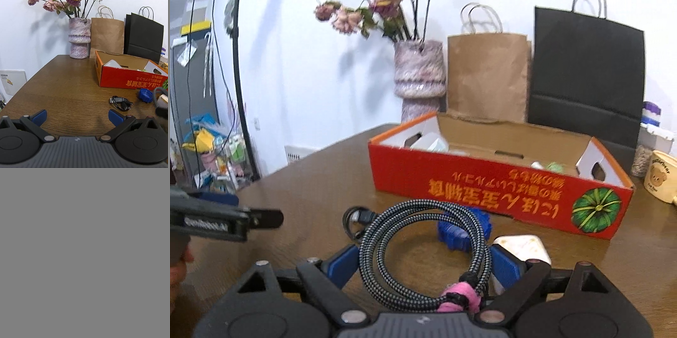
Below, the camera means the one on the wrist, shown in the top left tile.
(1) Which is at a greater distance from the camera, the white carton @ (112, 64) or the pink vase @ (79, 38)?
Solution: pink vase
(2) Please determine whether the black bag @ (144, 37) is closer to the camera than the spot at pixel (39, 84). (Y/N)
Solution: N
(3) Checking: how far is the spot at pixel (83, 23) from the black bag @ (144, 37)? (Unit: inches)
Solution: 14.4
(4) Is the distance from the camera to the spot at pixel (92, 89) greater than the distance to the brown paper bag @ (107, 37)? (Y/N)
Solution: N
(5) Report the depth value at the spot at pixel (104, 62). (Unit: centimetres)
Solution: 48.8
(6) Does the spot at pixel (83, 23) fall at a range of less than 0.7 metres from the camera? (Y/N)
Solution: Y
